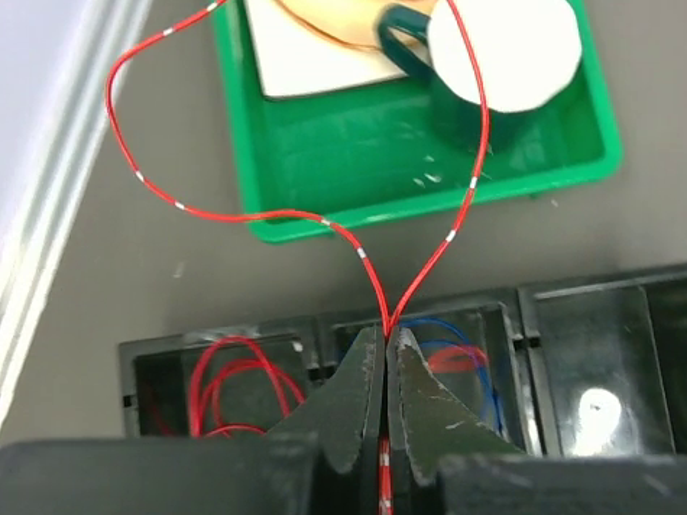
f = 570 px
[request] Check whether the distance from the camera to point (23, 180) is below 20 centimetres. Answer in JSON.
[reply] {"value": false}
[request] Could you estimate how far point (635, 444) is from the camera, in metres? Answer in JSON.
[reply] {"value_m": 0.381}
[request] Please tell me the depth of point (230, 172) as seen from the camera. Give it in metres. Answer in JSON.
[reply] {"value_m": 0.439}
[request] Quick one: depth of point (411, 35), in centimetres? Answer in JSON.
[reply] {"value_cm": 33.8}
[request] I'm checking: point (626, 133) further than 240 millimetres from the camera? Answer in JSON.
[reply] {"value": true}
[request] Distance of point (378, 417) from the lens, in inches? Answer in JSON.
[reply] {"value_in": 3.5}
